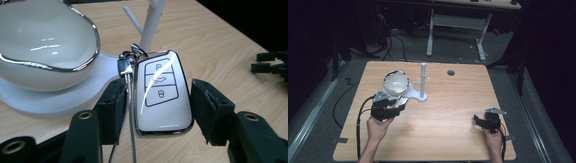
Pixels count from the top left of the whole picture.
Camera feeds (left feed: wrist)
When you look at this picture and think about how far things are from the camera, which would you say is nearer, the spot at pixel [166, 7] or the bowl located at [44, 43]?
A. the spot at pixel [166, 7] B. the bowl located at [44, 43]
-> B
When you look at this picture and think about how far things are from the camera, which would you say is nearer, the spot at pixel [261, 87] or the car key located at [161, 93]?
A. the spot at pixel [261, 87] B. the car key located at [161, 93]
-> B
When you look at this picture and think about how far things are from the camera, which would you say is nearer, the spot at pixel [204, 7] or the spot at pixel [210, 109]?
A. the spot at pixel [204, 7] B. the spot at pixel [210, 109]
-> B
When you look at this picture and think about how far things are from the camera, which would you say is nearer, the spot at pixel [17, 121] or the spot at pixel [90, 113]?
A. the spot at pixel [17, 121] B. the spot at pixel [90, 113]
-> B
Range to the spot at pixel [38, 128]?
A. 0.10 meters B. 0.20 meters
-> B
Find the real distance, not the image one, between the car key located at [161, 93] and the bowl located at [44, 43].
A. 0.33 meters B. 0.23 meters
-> B
